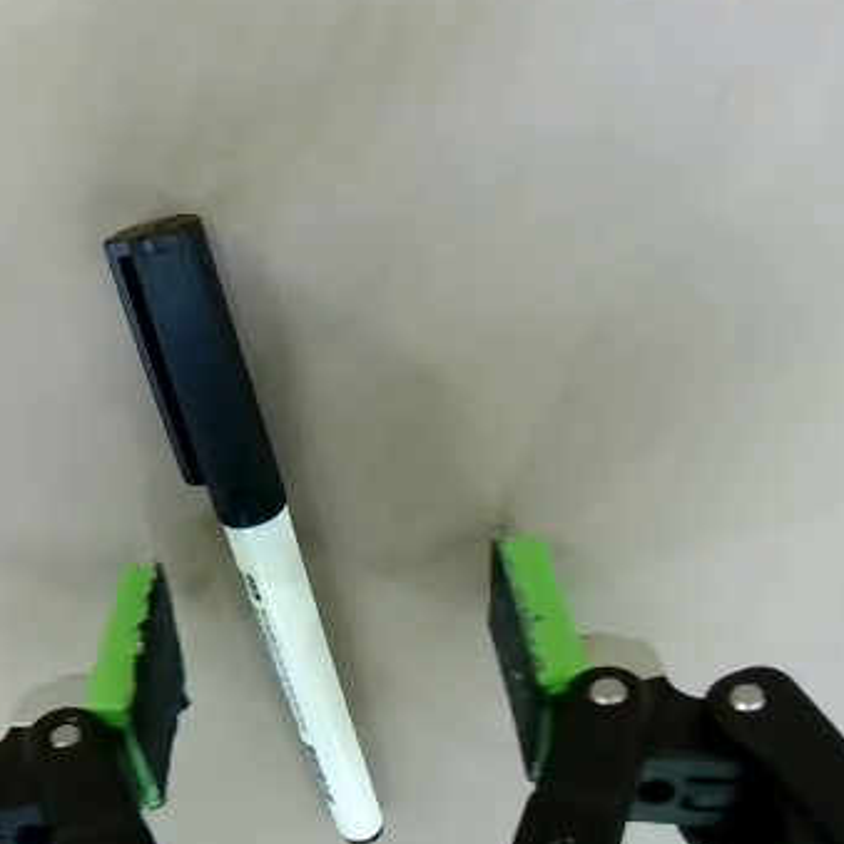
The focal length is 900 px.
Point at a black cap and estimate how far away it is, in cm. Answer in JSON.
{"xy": [160, 260], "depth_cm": 12.9}
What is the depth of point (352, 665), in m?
0.17
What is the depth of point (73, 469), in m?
0.16
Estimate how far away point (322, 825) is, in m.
0.18
